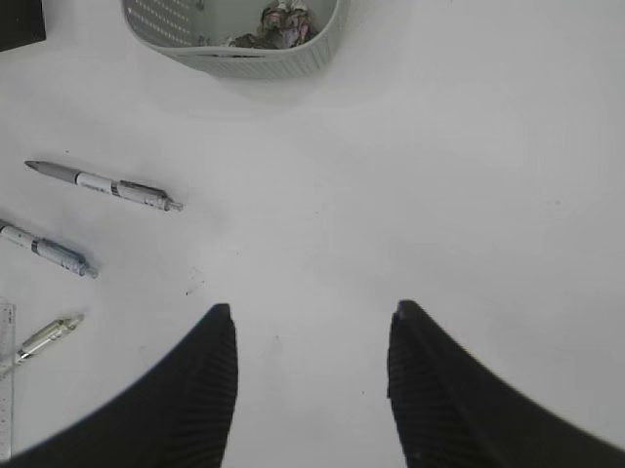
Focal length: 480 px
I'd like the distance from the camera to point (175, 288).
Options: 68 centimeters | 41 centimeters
41 centimeters
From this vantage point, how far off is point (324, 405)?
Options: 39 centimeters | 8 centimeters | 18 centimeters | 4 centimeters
39 centimeters
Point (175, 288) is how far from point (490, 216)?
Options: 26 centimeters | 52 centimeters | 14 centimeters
26 centimeters
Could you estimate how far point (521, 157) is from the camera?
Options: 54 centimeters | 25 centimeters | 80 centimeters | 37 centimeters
37 centimeters
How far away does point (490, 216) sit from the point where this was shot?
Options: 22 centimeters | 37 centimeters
37 centimeters
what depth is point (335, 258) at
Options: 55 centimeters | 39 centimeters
39 centimeters
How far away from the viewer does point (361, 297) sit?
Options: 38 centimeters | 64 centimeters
38 centimeters
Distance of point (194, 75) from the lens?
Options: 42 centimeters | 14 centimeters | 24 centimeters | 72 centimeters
42 centimeters
